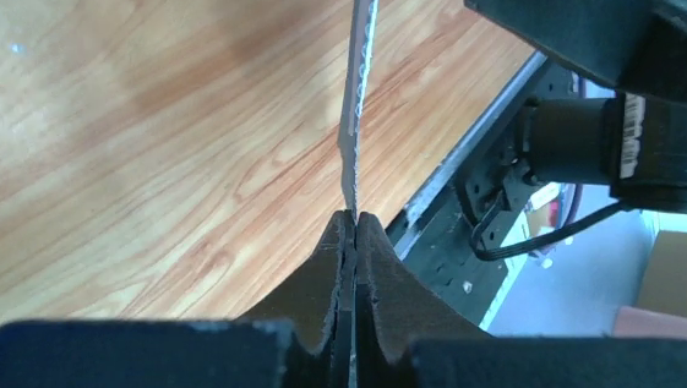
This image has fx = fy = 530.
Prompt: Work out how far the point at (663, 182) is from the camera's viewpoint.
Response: Somewhere near 0.30 m.

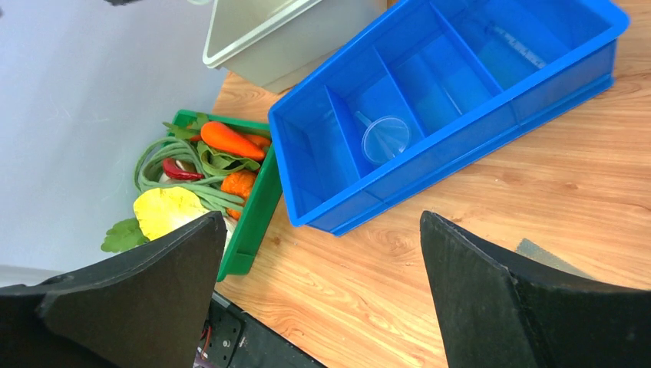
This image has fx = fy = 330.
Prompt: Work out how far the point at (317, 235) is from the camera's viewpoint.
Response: Somewhere near 0.46 m.

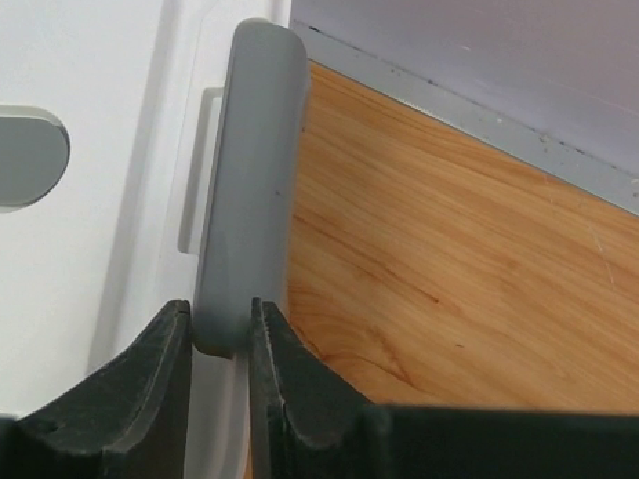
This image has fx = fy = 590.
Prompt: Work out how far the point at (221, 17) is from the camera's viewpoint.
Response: Somewhere near 0.18 m.

